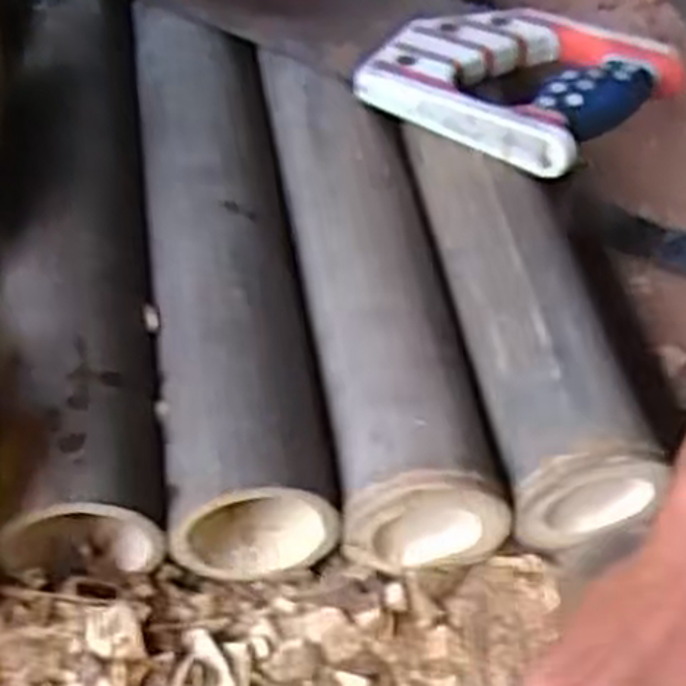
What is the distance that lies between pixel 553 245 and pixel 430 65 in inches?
5.18

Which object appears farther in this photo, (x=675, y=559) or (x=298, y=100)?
(x=298, y=100)

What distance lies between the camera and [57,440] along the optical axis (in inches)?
18.09

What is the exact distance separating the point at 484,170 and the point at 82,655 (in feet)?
1.034

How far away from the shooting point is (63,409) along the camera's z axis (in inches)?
18.51

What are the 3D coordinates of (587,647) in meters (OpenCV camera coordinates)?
(0.069, 0.086, 0.322)

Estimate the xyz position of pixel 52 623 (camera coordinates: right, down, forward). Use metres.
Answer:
(-0.122, 0.118, 0.468)

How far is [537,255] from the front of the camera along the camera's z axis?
553mm

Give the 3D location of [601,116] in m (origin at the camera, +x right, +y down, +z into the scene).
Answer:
(0.136, -0.119, 0.601)

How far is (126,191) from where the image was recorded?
22.96 inches

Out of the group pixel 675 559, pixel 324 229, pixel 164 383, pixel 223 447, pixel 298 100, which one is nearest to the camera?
pixel 675 559

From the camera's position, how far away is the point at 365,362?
50.7 cm

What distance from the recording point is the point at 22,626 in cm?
46.4

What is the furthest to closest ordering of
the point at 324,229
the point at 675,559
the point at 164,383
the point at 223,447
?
the point at 324,229
the point at 164,383
the point at 223,447
the point at 675,559

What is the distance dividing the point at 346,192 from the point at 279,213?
0.120ft

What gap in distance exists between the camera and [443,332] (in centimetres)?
52.7

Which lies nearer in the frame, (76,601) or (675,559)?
(675,559)

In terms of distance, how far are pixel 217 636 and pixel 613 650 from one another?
0.214 metres

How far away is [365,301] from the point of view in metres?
0.529

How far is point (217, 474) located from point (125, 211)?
0.178 m

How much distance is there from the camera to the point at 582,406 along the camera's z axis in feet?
1.628

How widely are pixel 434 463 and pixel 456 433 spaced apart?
0.022 m
